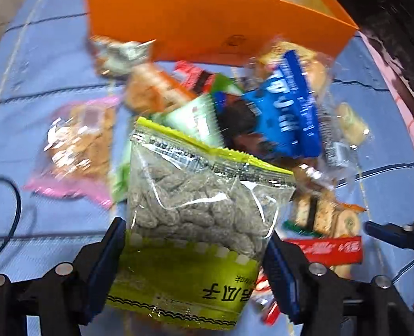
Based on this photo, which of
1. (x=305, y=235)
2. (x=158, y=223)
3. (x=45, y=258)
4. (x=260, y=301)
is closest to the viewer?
(x=158, y=223)

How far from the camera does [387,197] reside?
294 mm

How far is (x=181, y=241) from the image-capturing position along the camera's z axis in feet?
0.332

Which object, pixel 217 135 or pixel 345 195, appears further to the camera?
pixel 345 195

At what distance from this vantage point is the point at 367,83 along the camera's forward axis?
387 millimetres

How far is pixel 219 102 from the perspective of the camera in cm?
22.5

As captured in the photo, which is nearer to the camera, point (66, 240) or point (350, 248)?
point (66, 240)

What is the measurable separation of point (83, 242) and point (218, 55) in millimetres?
258

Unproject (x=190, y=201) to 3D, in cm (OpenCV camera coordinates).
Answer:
(-0.7, 1.4, 10.2)

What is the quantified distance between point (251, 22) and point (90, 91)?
0.653 ft

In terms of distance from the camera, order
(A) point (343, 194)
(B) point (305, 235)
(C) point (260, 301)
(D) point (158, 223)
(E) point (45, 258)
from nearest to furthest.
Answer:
(D) point (158, 223)
(E) point (45, 258)
(C) point (260, 301)
(B) point (305, 235)
(A) point (343, 194)

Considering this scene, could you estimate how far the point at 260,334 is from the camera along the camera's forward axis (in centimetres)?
19.4

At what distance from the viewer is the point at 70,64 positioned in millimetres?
249

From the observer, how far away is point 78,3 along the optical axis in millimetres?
292

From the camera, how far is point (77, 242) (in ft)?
0.616

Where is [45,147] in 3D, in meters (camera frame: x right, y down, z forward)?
(-0.143, -0.017, 0.181)

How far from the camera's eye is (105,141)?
8.11 inches

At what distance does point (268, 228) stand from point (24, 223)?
8.44 inches

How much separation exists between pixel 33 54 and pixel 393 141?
23.56 inches

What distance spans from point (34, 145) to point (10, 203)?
0.067 meters

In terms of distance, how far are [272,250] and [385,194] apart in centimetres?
31.3

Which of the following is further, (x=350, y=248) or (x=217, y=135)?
(x=350, y=248)

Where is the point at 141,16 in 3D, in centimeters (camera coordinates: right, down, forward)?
(-6.5, -15.5, 20.8)
